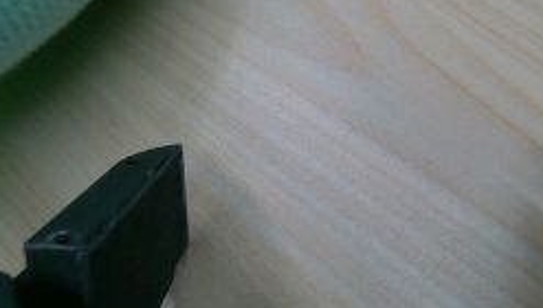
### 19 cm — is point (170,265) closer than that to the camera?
Yes

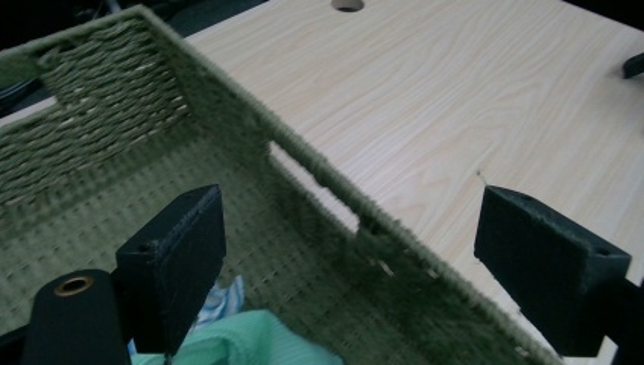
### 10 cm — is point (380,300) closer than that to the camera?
No

